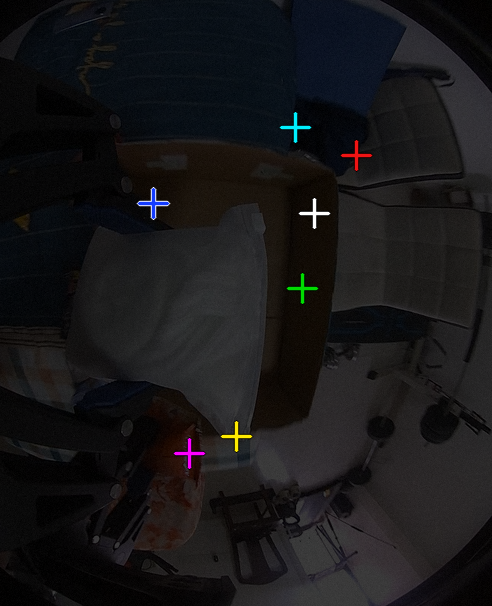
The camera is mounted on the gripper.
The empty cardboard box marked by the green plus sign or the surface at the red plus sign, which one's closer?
The empty cardboard box marked by the green plus sign
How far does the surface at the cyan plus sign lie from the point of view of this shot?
52.6 centimetres
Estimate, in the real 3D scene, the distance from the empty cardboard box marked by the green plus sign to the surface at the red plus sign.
68.9 centimetres
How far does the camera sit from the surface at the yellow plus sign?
10.4 centimetres
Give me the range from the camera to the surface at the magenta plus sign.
12.9 centimetres
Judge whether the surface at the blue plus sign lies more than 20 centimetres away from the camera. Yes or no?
Yes
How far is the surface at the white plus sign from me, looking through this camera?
26.7 centimetres
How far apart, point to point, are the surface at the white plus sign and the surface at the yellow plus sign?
26.4 centimetres
